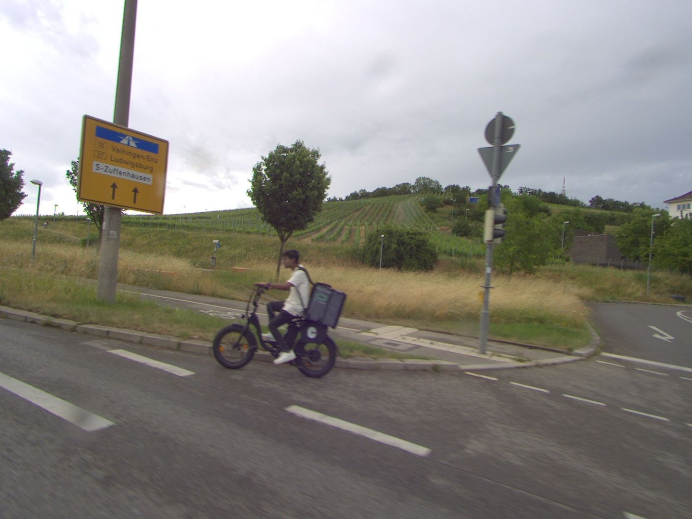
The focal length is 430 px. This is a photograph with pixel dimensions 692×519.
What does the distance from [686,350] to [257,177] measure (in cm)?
1525

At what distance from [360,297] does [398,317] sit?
4.45ft

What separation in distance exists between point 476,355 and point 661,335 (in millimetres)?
11492

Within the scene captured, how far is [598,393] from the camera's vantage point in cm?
663

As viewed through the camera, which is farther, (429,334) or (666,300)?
(666,300)

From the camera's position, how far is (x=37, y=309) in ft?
24.5

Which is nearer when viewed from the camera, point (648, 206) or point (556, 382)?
point (556, 382)

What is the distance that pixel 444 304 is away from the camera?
1278cm

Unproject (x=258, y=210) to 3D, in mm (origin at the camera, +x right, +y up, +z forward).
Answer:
(-3648, 1957, 17751)

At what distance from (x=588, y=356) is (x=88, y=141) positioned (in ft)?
38.5

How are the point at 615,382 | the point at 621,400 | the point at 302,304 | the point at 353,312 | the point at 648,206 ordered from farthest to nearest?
the point at 648,206 → the point at 353,312 → the point at 615,382 → the point at 621,400 → the point at 302,304

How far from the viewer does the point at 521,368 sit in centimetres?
767

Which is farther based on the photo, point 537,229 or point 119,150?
point 537,229

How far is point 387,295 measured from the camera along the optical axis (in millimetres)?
13718

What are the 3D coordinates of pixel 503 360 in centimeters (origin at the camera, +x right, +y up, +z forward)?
(294, -182, 808)

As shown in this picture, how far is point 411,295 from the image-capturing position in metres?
14.6

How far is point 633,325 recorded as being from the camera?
1835 centimetres

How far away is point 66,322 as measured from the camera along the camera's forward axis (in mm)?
6796

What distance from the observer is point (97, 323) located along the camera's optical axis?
6941 mm

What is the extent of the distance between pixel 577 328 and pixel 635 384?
670 centimetres

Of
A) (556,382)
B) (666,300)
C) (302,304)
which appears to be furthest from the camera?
(666,300)

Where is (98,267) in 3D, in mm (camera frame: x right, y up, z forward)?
(-10773, -309, 18111)

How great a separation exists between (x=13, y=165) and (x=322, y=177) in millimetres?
27518
